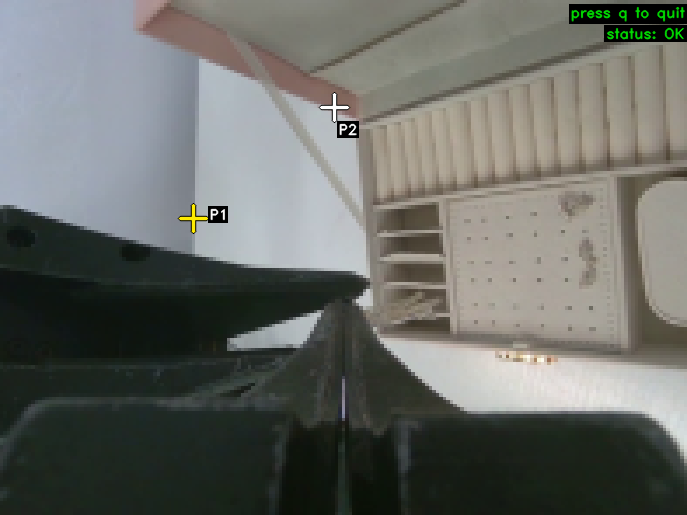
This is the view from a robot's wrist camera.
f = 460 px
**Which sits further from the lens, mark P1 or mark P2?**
mark P1

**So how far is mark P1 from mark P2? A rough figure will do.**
49cm

